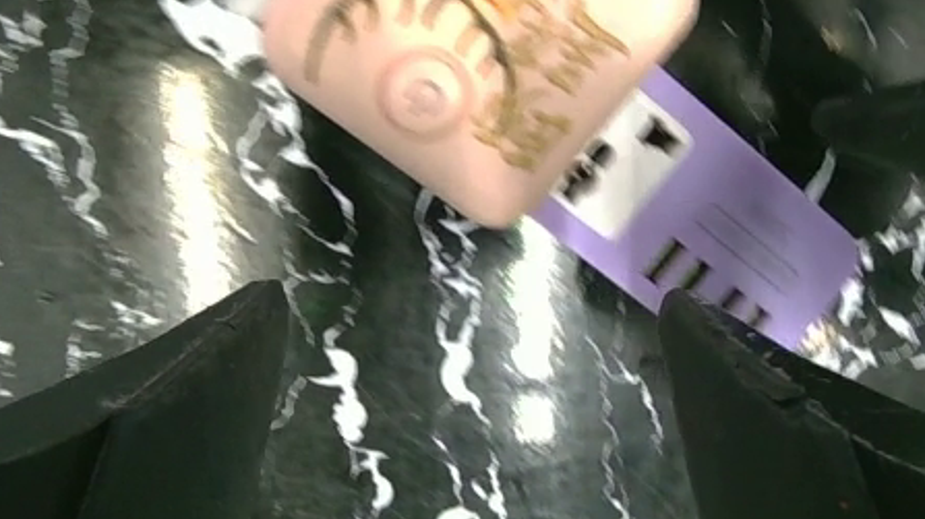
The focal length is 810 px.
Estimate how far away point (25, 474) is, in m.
0.065
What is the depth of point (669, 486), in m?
0.256
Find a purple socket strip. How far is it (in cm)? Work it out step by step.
Location: (669, 203)
Opposite edges: (643, 303), (764, 161)
Size in the image = √((764 − 643)² + (303 − 161)²) = 187 px
Real size ≈ 4.7 cm
Depth = focal length × real size / size in the image = 810 × 4.7 / 187 = 20.4 cm
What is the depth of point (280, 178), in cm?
22.0
